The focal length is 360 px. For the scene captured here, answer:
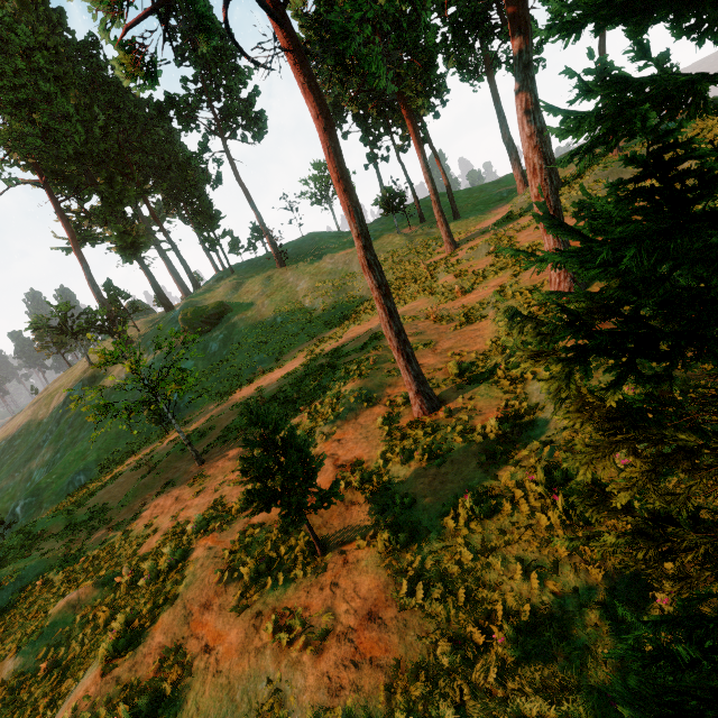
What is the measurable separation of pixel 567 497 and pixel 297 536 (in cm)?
604

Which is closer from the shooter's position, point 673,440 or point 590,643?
point 673,440

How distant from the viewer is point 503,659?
4.71 meters

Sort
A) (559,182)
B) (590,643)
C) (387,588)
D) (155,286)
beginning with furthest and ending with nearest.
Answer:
(155,286) → (559,182) → (387,588) → (590,643)

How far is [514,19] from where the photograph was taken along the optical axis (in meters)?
10.0

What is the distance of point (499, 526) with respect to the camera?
6.12 meters

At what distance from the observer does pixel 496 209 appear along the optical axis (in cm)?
3891

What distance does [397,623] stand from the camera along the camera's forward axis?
562cm

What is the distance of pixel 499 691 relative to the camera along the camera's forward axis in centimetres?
445

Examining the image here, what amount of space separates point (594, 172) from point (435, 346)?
20.4 metres

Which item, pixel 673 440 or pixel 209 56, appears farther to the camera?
pixel 209 56

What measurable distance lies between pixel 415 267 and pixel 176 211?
52.0 metres

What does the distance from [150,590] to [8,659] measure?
5490 millimetres

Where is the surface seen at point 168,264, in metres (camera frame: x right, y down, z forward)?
(-38.53, -19.21, 72.75)

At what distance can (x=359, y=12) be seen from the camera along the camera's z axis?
6.64m

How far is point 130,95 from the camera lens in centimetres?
5162

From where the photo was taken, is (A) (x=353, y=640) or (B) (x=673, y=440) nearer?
(B) (x=673, y=440)

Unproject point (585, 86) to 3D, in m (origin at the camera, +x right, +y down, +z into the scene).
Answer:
(1.28, -1.53, 2.03)

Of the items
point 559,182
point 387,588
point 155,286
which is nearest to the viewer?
point 387,588

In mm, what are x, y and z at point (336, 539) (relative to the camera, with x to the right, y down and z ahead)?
(-519, 4060, 8094)

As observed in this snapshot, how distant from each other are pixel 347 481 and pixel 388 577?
11.8 feet

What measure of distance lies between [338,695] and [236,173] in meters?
53.1

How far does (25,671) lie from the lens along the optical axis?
9.80 metres
